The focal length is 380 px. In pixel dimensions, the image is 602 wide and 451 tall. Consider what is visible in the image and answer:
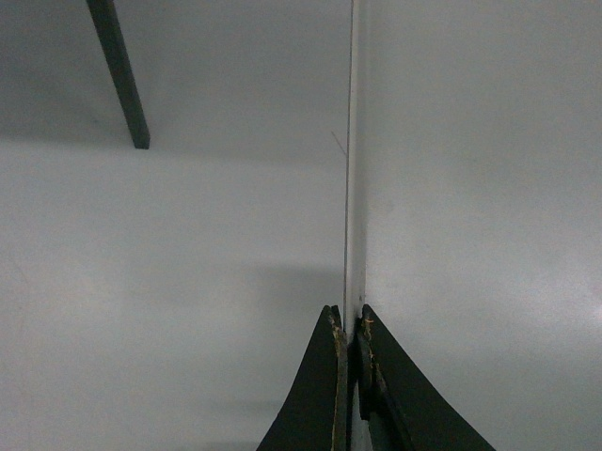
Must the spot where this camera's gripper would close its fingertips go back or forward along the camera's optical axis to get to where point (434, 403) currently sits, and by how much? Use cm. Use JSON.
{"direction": "back", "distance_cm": 3.3}

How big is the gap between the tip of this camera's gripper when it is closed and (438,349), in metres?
0.030

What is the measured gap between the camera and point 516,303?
0.369 feet

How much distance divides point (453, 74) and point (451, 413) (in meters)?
0.113

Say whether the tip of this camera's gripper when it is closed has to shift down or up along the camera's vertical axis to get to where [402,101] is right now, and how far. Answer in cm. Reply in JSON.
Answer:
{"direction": "up", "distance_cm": 6.7}

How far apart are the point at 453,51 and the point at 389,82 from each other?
2.7cm

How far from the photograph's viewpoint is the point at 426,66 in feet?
0.433

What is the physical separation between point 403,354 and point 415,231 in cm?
4.8

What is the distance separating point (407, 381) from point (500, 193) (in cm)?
7.8

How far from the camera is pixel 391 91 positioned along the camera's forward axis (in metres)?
0.130

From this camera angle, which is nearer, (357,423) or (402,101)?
(357,423)

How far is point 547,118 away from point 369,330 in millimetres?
103

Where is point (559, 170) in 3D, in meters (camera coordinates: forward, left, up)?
(0.126, -0.082, 0.021)

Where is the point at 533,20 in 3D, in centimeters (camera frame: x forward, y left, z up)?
(14.1, -8.3, 8.0)

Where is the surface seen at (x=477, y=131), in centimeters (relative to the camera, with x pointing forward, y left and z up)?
(12.8, -5.6, 3.5)

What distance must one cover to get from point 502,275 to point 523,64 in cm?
8.0

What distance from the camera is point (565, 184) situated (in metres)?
0.124

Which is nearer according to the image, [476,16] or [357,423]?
[357,423]

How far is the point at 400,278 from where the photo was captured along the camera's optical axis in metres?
0.112

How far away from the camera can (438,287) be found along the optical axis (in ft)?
0.368

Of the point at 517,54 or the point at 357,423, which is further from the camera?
the point at 517,54

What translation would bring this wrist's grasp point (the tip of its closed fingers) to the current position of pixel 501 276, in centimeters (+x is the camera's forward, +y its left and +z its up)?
(1.5, -4.9, 0.9)

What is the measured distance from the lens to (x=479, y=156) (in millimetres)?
125

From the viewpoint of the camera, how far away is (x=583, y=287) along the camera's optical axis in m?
0.115

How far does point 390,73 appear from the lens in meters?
0.133
